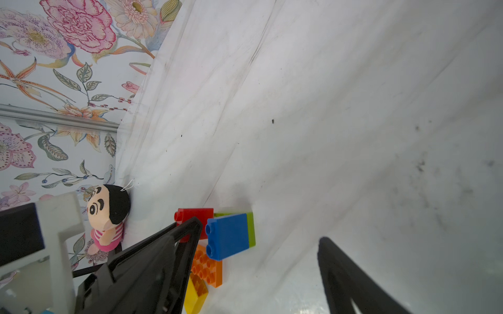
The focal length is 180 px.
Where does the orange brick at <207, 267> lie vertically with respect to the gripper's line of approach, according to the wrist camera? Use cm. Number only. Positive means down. 13.1
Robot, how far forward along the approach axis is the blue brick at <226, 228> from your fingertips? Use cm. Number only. 4.7
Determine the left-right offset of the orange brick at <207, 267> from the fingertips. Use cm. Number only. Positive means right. -4.9
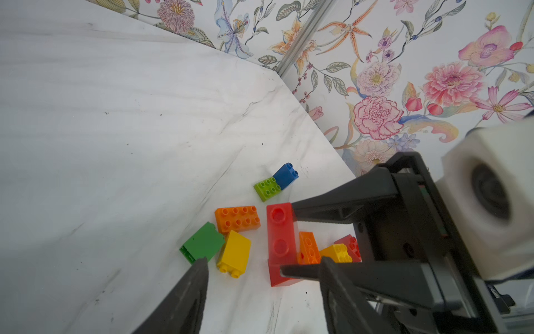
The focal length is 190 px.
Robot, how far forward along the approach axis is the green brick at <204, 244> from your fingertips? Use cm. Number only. 8.6
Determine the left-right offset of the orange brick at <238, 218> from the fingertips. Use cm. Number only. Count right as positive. -3.6
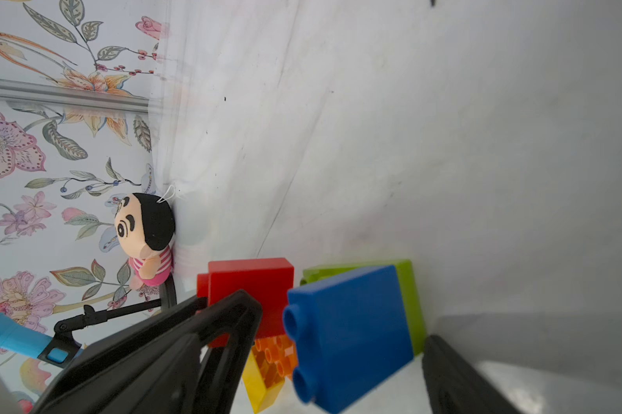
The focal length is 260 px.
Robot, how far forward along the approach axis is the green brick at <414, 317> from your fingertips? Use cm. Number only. 0.7
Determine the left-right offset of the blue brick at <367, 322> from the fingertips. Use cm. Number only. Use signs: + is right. 1.6
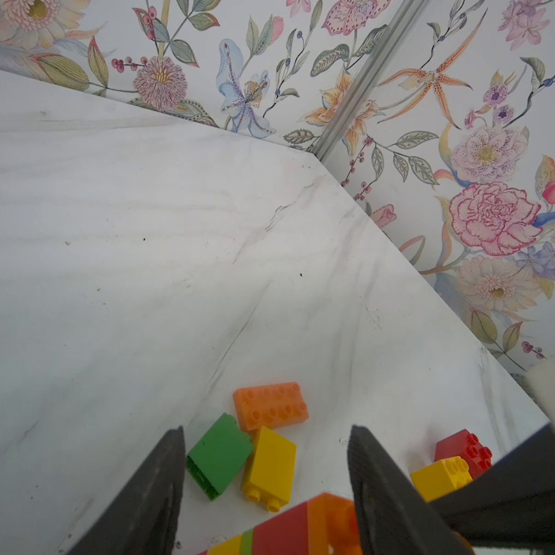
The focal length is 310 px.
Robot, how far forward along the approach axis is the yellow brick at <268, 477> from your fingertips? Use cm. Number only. 6.8
